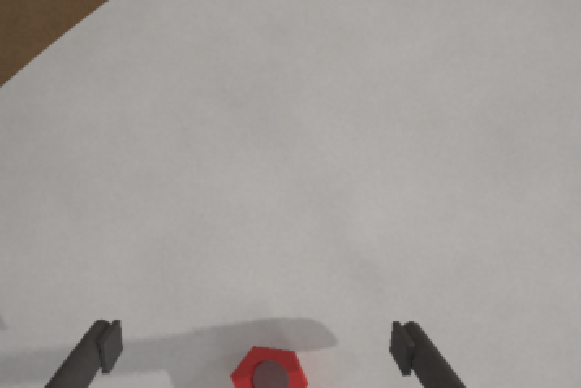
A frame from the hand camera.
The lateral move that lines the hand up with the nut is 0.1 in to the left.
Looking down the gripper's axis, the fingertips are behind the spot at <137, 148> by 2.1 in.
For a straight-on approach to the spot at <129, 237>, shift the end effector 1.7 in to the left and 0.7 in up.
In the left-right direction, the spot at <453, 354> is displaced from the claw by 2.3 in to the right.
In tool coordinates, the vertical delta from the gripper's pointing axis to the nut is 0.7 in down.
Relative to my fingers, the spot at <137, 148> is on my left.
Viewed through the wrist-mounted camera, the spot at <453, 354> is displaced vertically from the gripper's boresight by 0.4 in down.
